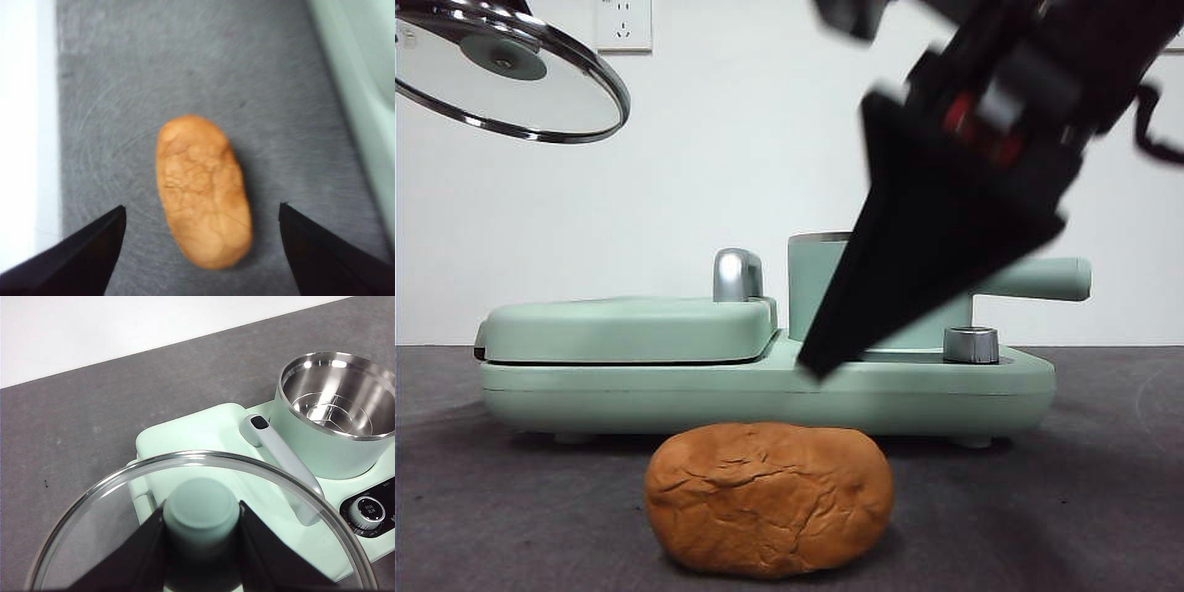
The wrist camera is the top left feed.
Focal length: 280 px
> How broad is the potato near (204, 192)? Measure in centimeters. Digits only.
4.8
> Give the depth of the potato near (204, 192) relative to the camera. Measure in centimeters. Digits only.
15.5
